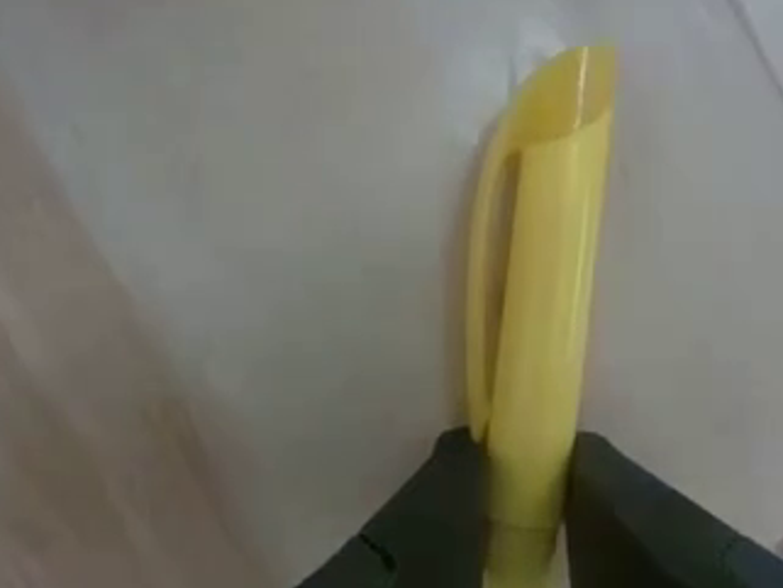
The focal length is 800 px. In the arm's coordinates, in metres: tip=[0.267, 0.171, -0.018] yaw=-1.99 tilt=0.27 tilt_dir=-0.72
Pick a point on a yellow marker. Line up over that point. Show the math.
Yellow marker: at (530, 354)
Spot straight below the gripper: (520, 469)
Offset right in the picture ~ -0.001 m
Offset up in the picture ~ 0.017 m
Picture right, in the arm's axes = (cos(yaw), sin(yaw)) = (cos(-1.99), sin(-1.99)) = (-0.407, -0.913)
Picture up, in the arm's axes = (-sin(yaw), cos(yaw)) = (0.913, -0.407)
Move = offset right * picture right + offset up * picture up = -0.001 * (-0.407, -0.913) + 0.017 * (0.913, -0.407) = (0.016, -0.006) m
Target = tip + move = (0.267, 0.171) + (0.016, -0.006) = (0.283, 0.165) m
Length of the move = sqrt(0.016**2 + (-0.006)**2) = 0.017 m
Lined up to begin with (within 0.02 m)? 0.017 < 0.02, so yes
